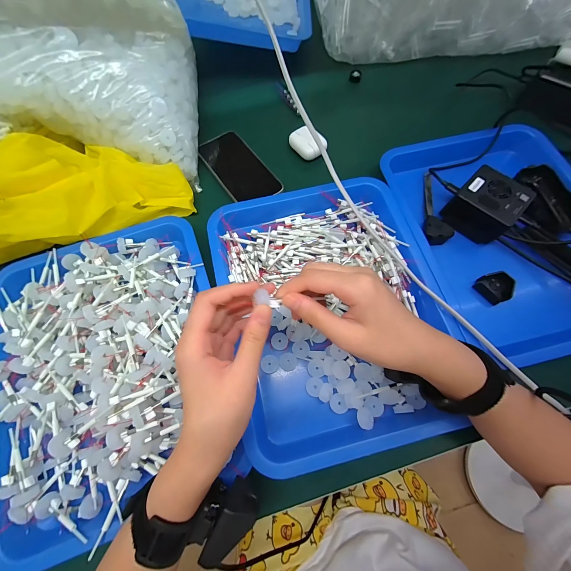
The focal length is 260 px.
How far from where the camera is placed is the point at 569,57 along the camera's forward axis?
0.514m

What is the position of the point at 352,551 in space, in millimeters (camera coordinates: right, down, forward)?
(93, 373, 359)

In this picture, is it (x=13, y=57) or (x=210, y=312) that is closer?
(x=210, y=312)

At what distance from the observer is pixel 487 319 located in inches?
16.95

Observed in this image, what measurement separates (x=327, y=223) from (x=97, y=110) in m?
0.330

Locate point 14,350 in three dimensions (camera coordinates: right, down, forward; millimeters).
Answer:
(-285, 69, 262)

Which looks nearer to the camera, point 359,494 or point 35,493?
point 35,493

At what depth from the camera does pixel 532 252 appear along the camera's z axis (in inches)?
14.43

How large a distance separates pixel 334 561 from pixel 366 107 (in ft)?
2.424

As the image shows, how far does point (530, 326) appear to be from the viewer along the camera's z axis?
396mm

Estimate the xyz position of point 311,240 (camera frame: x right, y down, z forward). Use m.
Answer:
(0.034, -0.060, 0.356)

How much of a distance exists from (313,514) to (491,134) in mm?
632

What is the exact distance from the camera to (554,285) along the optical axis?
0.362m

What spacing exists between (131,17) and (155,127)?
15.1cm

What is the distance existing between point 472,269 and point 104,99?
551 millimetres

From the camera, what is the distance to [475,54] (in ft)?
1.659

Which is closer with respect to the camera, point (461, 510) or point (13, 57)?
point (13, 57)

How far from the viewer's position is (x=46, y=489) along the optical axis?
0.819 ft

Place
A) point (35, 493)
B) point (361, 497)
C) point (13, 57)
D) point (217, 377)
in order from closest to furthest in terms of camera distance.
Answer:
point (217, 377) → point (35, 493) → point (13, 57) → point (361, 497)

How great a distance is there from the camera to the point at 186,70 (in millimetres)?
382

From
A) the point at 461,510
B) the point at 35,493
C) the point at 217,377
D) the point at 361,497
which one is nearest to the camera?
the point at 217,377

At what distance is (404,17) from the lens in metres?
0.469

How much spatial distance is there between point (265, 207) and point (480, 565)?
121.6cm
